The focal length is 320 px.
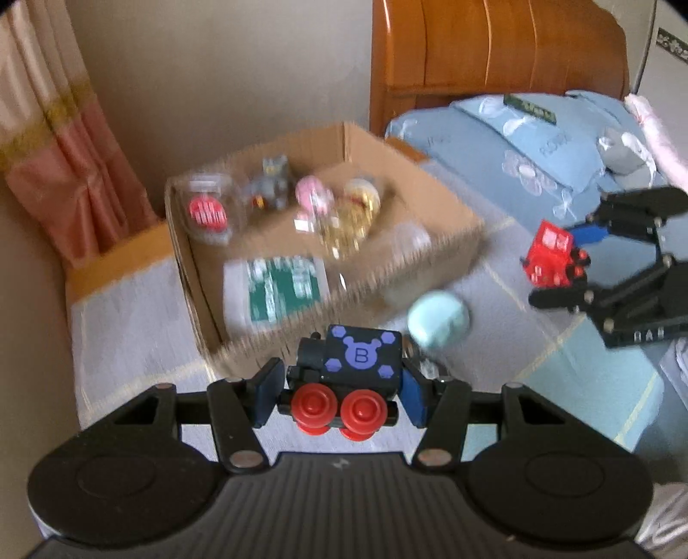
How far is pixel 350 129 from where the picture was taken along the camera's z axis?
0.392 m

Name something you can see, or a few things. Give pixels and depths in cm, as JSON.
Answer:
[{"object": "black engine", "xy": [351, 366], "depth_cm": 13.3}]

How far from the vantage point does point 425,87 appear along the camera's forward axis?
724 mm

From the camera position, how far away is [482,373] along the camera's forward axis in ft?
0.851

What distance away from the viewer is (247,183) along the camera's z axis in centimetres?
31.4

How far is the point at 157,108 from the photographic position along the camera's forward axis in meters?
0.642

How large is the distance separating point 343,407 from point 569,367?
26.6 cm

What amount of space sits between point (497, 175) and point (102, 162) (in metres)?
0.833

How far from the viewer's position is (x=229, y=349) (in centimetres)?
19.2

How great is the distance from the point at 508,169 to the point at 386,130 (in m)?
0.364

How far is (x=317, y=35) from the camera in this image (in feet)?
2.232

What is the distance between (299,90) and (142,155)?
1.602ft

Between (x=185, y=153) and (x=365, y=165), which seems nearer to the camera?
(x=365, y=165)

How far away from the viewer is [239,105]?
2.476 ft

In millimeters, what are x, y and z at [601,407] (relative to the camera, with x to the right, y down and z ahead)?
(261, 119, 223)

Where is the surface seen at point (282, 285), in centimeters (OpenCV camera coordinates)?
(-4.5, -0.2, 24.7)

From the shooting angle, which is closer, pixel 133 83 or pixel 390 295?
pixel 390 295

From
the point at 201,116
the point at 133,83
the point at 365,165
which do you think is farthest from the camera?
the point at 201,116
